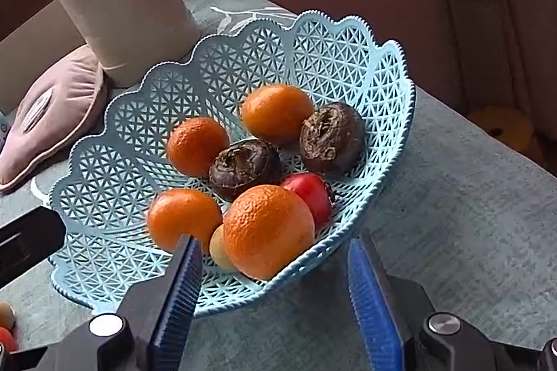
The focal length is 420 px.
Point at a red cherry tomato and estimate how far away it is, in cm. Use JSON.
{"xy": [311, 182], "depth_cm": 19.7}
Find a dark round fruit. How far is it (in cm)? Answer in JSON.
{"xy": [330, 136], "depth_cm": 21.1}
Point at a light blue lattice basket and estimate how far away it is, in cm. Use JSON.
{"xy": [119, 167], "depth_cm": 27.5}
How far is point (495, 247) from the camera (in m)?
0.149
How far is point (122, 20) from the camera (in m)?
0.413
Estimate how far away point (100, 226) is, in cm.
23.9
